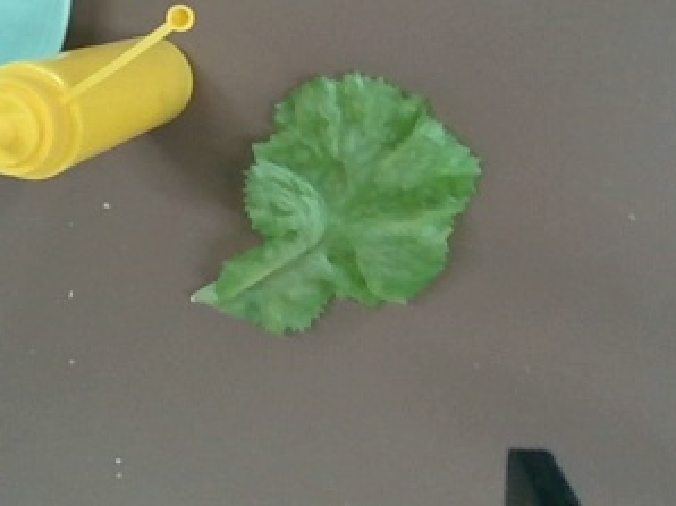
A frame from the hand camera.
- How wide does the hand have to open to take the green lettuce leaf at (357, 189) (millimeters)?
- Around 108 mm.
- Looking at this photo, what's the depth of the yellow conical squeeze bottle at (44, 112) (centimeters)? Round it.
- Around 33 cm.
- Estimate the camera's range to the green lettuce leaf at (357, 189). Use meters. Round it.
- Around 0.46 m.
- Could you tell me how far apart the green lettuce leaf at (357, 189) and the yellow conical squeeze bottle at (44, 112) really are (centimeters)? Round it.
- Around 18 cm.
